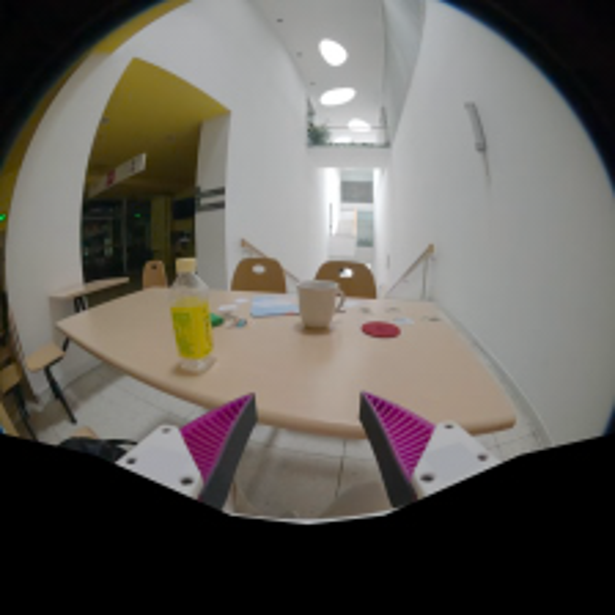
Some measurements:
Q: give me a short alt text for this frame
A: A wrist-camera view of a pale wooden table with a drink bottle, a mug and a few small items in a white-walled hall.
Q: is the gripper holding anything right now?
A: no, it's open and empty
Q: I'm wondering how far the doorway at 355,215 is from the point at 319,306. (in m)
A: 8.2
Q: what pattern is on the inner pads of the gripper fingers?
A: parallel ridges
